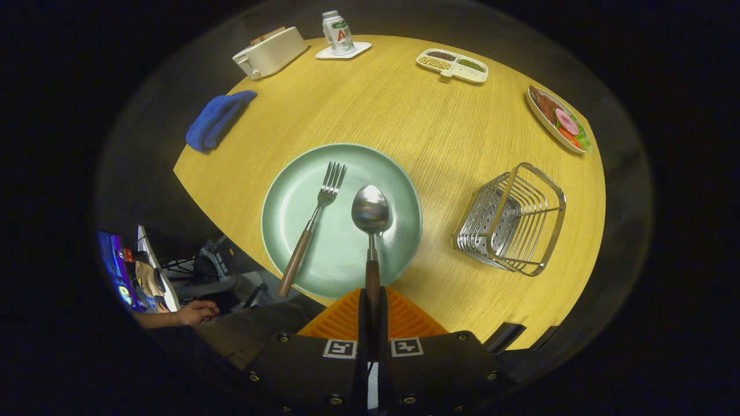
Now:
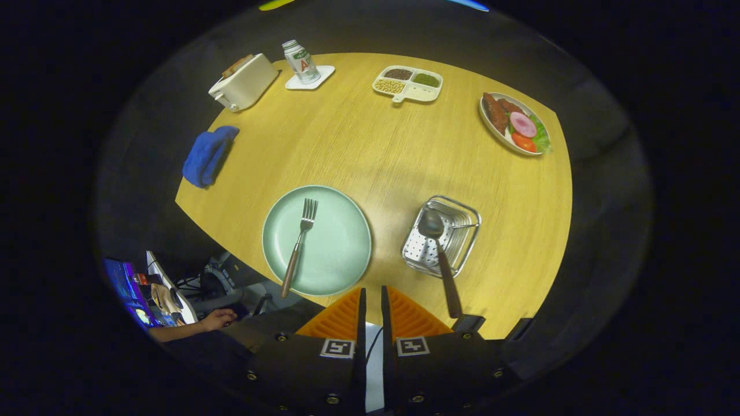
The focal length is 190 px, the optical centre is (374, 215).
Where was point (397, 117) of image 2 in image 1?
[446, 91]
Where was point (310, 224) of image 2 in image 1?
[332, 195]
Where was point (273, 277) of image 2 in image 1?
[270, 266]
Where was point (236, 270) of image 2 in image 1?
[231, 255]
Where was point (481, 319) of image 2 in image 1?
[521, 327]
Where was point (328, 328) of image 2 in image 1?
on the gripper
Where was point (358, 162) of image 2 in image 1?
[403, 128]
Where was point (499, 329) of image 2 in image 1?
[528, 338]
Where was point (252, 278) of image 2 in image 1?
[247, 265]
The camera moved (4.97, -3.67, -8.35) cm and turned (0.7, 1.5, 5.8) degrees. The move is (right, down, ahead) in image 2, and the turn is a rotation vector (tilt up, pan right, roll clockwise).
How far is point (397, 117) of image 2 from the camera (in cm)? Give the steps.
Match in image 1: (446, 91)
Lens distortion: too large to triangulate
Estimated depth ≈ 34.7 cm
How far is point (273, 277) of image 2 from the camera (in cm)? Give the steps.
Match in image 1: (270, 266)
Lens distortion: too large to triangulate
Estimated depth ≈ 32.1 cm
